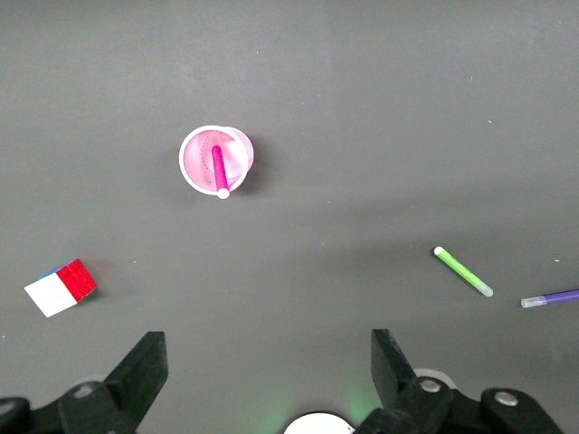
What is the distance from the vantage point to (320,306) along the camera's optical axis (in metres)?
0.62

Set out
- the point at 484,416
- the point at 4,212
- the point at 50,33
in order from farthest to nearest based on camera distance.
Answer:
the point at 4,212 → the point at 50,33 → the point at 484,416

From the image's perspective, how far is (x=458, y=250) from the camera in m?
0.59

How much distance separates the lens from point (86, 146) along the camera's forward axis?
54.6 cm

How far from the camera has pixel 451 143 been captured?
0.54 metres

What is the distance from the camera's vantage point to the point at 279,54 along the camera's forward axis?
0.51 meters

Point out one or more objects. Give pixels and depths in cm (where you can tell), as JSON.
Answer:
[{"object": "marker", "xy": [218, 167], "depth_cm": 46.9}, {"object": "cup", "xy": [234, 149]}]

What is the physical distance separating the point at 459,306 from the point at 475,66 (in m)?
0.40

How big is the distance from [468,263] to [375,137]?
10.62 inches

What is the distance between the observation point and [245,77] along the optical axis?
1.695 ft

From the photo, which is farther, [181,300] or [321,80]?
[181,300]

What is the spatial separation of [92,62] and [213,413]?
0.65 meters

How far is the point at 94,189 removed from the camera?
1.851 feet

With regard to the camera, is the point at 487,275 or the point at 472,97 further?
the point at 487,275

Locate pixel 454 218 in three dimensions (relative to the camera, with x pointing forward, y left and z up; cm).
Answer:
(57.3, -26.6, 0.4)

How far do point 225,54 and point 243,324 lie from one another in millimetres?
446

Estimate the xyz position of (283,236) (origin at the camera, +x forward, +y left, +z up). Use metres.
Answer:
(0.584, 0.014, -0.026)

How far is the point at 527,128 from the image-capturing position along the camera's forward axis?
533mm
